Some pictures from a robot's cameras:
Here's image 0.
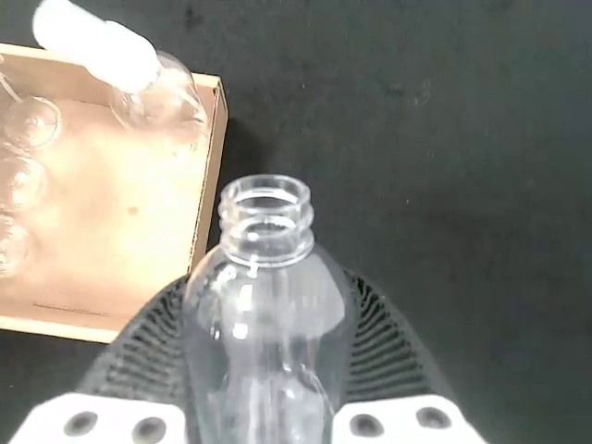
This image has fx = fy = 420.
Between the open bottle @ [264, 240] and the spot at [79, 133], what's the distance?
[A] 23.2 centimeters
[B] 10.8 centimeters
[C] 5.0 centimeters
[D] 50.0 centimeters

[A]

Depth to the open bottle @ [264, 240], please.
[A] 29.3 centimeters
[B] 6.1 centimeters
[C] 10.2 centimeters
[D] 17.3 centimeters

[C]

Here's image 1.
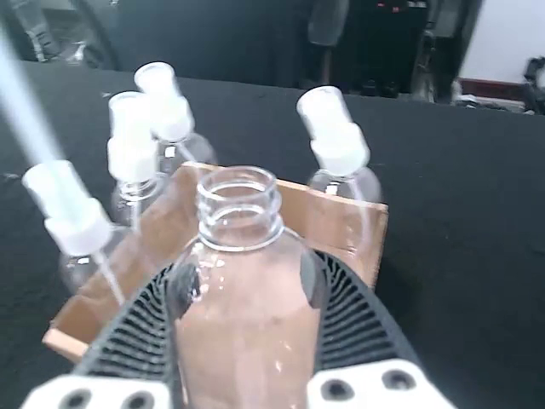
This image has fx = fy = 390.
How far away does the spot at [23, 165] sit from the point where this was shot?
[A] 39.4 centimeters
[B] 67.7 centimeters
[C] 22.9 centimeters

[A]

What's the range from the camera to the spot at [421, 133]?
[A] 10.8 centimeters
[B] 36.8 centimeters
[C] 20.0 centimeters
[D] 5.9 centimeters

[B]

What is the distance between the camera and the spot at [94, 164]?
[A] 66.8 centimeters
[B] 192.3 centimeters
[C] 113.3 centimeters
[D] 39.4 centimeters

[D]

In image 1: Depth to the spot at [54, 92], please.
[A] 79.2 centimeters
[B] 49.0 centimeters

[B]

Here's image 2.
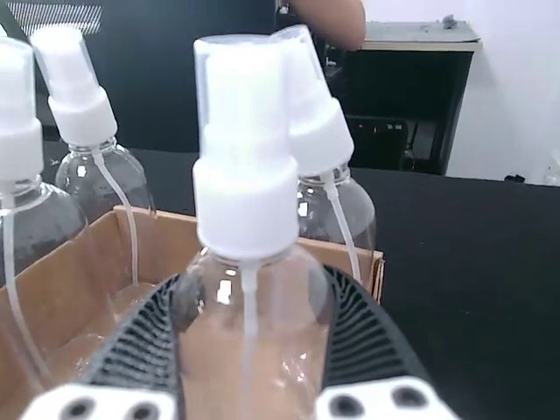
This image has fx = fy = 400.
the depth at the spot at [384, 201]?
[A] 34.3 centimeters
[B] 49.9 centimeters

[A]

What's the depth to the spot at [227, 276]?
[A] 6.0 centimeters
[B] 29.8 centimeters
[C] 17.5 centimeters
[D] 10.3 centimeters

[D]

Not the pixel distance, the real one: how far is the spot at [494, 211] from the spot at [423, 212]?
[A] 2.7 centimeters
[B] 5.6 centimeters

[B]

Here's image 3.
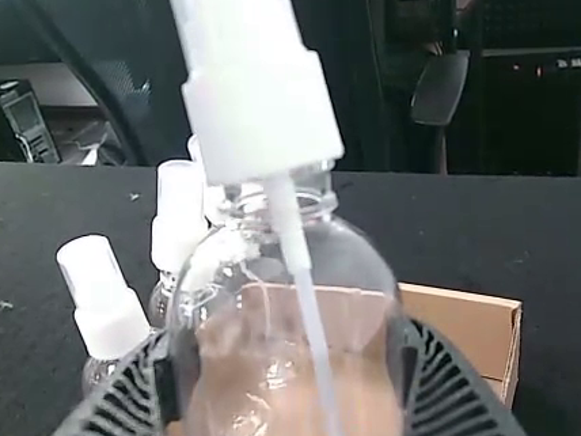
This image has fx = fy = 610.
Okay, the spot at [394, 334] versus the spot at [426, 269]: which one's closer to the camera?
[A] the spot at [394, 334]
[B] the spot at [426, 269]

[A]

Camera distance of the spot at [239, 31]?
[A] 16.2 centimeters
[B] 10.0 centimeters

[B]

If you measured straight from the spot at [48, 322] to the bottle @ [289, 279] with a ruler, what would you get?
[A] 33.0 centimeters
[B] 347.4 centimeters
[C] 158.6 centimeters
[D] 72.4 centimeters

[A]

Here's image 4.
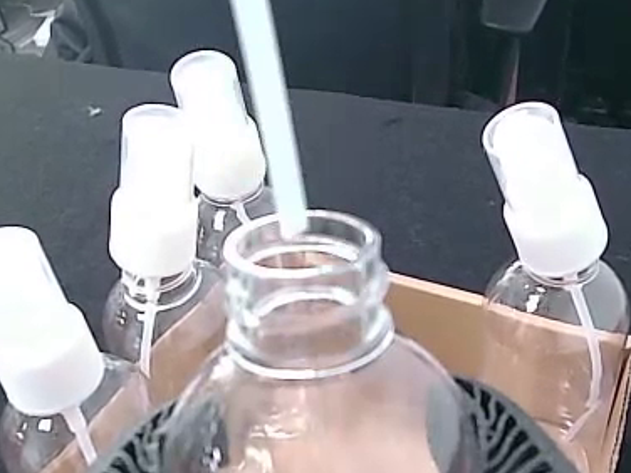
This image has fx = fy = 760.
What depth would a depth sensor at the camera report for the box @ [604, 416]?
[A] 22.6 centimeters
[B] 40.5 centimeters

[A]

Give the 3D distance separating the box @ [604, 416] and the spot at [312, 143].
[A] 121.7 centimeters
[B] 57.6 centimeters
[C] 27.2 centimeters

[C]

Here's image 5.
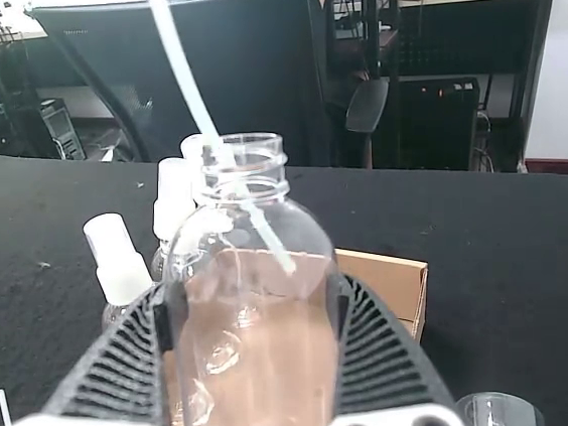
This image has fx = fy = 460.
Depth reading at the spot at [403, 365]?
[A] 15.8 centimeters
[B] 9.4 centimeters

[B]

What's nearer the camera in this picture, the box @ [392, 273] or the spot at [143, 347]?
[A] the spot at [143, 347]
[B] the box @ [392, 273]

[A]

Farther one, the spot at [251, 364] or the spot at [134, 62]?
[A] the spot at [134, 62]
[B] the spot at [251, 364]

[A]

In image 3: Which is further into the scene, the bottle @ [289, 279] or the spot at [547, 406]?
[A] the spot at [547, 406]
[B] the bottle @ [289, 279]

[A]

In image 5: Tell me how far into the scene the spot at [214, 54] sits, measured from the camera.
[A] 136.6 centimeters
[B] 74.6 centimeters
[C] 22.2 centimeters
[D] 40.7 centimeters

[B]

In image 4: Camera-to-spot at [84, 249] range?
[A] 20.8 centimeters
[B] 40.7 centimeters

[B]

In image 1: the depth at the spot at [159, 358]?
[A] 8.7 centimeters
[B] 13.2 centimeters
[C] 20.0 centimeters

[A]

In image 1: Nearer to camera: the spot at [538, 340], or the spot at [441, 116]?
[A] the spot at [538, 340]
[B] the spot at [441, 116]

[A]

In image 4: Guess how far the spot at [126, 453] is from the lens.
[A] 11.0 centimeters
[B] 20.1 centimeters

[A]

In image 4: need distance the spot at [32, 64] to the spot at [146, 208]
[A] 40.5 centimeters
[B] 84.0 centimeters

[A]

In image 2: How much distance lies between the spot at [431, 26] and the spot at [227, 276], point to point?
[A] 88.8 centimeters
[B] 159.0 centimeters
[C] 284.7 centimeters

[B]

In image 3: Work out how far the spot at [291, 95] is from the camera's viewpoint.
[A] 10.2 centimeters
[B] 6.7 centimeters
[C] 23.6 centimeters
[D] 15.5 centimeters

[A]

